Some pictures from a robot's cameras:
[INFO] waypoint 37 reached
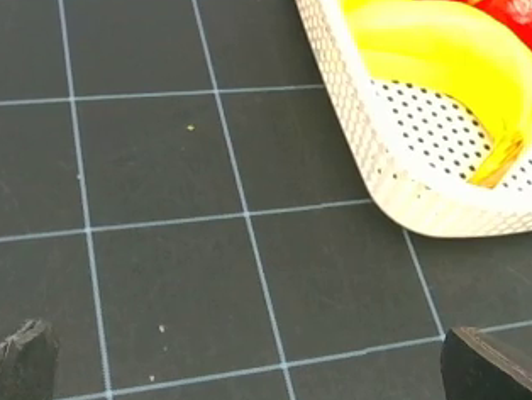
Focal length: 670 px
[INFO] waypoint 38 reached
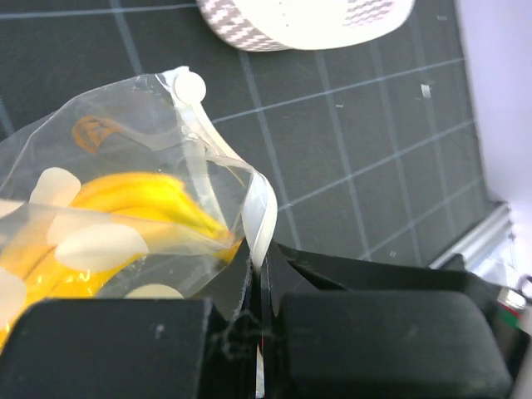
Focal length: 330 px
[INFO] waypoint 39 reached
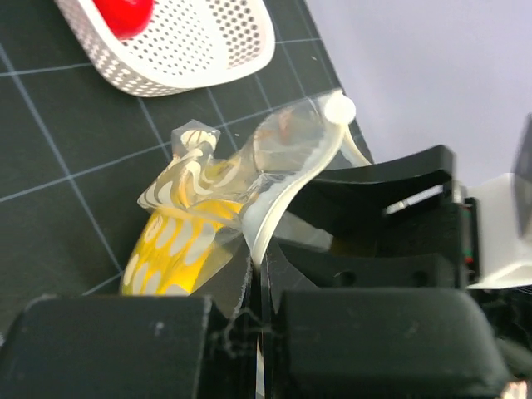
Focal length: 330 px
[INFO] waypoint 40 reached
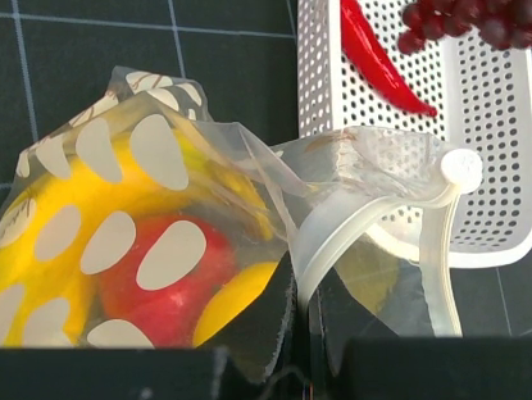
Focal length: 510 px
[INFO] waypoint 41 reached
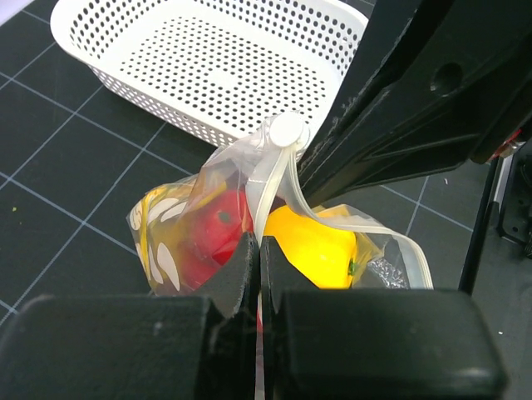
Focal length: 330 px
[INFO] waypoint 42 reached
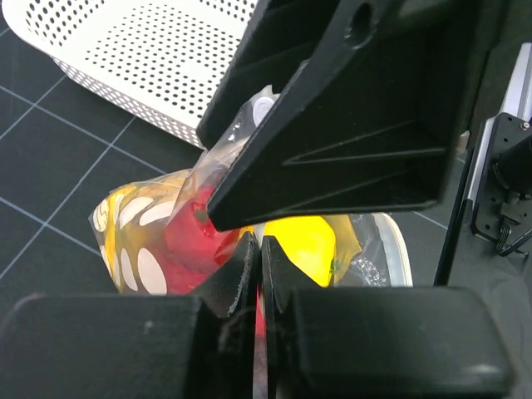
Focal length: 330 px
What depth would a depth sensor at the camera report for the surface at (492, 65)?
8.2 cm.

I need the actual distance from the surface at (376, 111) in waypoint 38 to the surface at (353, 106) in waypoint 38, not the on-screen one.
4.3 cm.

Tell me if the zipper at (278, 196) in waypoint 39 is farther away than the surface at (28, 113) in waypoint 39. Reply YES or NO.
NO.

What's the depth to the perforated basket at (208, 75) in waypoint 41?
44.5 cm.

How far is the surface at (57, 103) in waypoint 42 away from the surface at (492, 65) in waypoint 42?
43.8 cm.

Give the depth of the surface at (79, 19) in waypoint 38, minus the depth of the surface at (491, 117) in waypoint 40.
-22.6 cm.

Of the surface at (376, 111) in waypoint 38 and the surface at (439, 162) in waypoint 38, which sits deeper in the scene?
The surface at (439, 162) in waypoint 38.

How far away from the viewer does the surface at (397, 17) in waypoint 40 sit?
49.9 cm.

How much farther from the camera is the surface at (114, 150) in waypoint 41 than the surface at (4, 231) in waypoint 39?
11.9 cm.

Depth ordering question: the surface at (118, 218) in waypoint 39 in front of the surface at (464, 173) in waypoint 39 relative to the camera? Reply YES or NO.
YES.

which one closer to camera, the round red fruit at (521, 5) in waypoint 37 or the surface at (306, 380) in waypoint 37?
The surface at (306, 380) in waypoint 37.

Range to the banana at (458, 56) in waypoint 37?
49.1 cm.

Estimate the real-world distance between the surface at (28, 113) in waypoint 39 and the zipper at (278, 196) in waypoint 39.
30.0 cm.

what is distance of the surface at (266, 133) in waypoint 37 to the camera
49.1 cm.

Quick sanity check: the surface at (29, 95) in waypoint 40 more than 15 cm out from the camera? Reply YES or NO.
YES.

